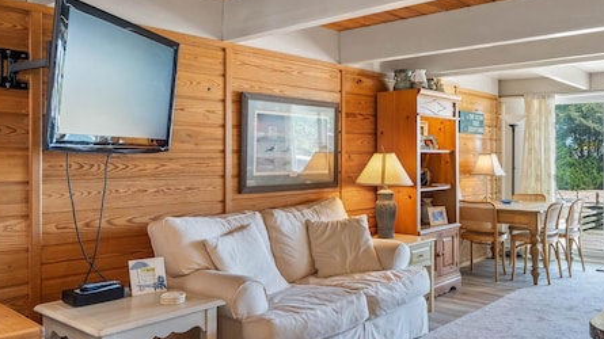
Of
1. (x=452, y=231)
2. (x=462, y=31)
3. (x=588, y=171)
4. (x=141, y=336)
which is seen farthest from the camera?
(x=588, y=171)

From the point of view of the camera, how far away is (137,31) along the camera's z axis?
2.81 metres

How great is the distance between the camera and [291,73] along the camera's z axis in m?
4.22

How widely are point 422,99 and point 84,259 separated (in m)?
3.10

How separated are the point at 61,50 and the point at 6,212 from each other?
3.18 feet

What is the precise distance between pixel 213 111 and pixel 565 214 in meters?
4.26

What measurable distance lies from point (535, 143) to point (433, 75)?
2450 millimetres

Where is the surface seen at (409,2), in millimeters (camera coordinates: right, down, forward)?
(561, -873, 2735)

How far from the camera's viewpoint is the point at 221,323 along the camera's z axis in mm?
2886

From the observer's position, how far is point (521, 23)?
349 cm

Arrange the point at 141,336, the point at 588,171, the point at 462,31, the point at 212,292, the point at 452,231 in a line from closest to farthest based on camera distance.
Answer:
1. the point at 141,336
2. the point at 212,292
3. the point at 462,31
4. the point at 452,231
5. the point at 588,171

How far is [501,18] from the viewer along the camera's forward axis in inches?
142

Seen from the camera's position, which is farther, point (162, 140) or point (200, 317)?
point (162, 140)

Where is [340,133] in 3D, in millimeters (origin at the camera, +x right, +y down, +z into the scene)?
(336, -312, 4588)

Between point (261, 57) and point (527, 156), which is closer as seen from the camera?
point (261, 57)

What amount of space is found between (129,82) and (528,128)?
5526mm

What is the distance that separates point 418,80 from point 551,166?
2883mm

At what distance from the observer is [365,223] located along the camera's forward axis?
3.97m

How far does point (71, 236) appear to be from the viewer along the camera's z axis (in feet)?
10.00

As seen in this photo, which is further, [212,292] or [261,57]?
[261,57]

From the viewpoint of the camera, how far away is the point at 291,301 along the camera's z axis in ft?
10.1

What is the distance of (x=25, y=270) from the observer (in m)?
2.87

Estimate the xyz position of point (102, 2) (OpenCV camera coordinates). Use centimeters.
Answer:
(-112, -95, 314)
